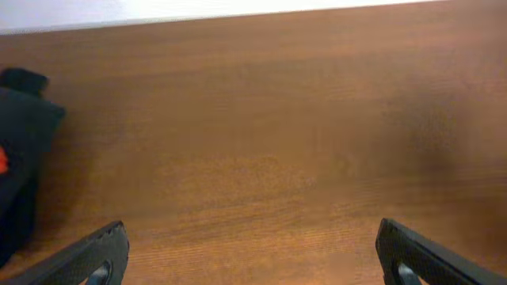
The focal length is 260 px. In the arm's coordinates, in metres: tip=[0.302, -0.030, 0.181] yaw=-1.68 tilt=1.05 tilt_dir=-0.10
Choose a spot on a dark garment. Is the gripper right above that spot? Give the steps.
Dark garment: pixel (20, 158)
Where the gripper would land: (256, 284)
Gap right in the image: about -0.238 m
Gap up in the image: about 0.105 m
Image right, in the arm's axes = (cos(yaw), sin(yaw)) = (cos(-1.68), sin(-1.68)) = (-0.109, -0.994)
Image up, in the arm's axes = (-sin(yaw), cos(yaw)) = (0.994, -0.109)
Move = gap right * image right + gap up * image up = -0.238 * (-0.109, -0.994) + 0.105 * (0.994, -0.109) = (0.130, 0.225) m
Goal = tip + move = (0.302, -0.030) + (0.130, 0.225) = (0.432, 0.195) m
Length of the move = sqrt(0.130^2 + 0.225^2) = 0.260 m
Lined up (within 0.02 m)? 0.260 >= 0.02, so no
